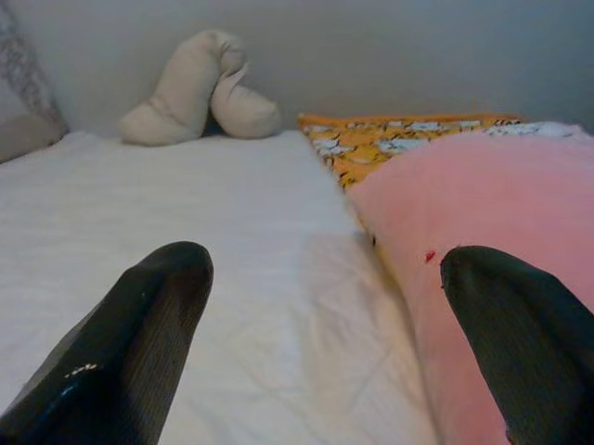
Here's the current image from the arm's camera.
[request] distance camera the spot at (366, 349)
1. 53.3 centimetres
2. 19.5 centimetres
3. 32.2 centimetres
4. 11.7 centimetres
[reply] 3.
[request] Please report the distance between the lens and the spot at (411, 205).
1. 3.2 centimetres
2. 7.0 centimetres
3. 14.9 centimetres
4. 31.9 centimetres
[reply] 4.
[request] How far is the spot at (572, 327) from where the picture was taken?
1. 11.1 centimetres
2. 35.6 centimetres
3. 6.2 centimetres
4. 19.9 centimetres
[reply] 3.
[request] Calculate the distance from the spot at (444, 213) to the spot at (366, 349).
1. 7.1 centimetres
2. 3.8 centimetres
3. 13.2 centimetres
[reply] 3.
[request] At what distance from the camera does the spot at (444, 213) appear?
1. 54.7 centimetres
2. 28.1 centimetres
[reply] 2.
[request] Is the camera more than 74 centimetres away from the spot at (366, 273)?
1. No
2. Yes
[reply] 1.
